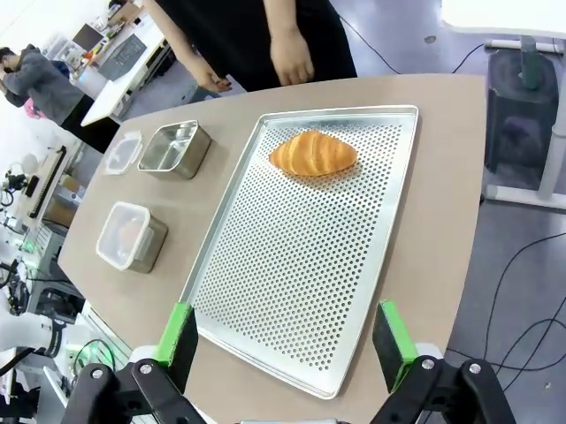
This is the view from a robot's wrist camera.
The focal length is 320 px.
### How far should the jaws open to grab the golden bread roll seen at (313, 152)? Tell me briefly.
Just about 6.9cm.

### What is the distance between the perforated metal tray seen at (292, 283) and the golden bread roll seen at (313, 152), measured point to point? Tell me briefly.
Best guess: 18.4cm.

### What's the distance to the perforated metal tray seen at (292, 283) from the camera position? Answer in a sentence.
The camera is 42.2cm from the perforated metal tray seen at (292, 283).

